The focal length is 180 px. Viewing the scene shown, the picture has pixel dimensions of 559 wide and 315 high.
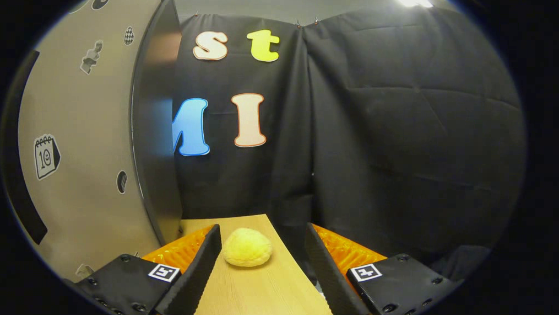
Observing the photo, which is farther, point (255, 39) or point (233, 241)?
point (255, 39)

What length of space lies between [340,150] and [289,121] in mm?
293

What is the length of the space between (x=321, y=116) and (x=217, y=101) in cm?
48.1

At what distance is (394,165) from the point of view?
0.651 m

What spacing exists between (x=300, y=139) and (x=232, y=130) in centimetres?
33.0

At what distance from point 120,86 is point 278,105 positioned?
0.737 m

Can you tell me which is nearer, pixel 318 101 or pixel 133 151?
pixel 133 151

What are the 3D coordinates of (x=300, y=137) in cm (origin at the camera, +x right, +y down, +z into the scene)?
(10.7, -11.2, 88.3)

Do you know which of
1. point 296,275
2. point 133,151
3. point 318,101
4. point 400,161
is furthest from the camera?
point 318,101

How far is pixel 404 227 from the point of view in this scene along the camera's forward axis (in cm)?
61.9

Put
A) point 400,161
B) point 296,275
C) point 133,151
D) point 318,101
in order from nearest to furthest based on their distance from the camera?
point 133,151 < point 296,275 < point 400,161 < point 318,101

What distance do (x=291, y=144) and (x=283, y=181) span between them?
21.9cm

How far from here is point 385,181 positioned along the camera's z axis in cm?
67.9

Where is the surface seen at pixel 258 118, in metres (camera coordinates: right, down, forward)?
(-0.097, -0.211, 0.833)

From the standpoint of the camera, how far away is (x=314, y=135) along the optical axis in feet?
2.830

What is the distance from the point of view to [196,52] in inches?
26.44

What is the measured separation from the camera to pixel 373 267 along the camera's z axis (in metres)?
0.066

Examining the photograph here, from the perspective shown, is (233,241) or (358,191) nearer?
(233,241)

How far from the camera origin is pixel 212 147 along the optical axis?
2.546 ft

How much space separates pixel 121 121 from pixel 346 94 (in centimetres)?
80.7

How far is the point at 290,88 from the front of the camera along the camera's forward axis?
853 mm

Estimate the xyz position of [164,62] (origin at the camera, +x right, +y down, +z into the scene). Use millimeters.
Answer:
(-300, -304, 358)

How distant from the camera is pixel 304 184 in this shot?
0.933 metres
